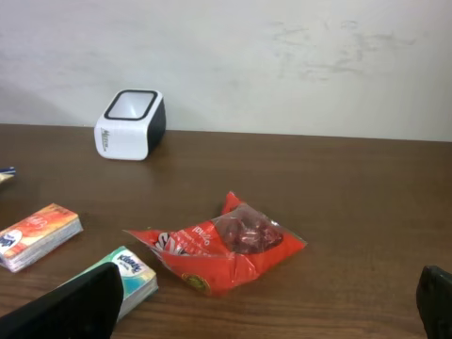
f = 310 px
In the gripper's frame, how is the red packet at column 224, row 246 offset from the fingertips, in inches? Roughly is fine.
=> Left 2 in, down 5 in and forward 7 in.
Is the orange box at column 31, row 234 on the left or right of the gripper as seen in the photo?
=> Left.
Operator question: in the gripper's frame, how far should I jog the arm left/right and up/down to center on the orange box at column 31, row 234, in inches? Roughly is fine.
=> Left 10 in and down 5 in.
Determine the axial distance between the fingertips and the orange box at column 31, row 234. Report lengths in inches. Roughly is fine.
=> 7 in.
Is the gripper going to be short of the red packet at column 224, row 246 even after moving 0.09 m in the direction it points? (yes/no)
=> Yes.
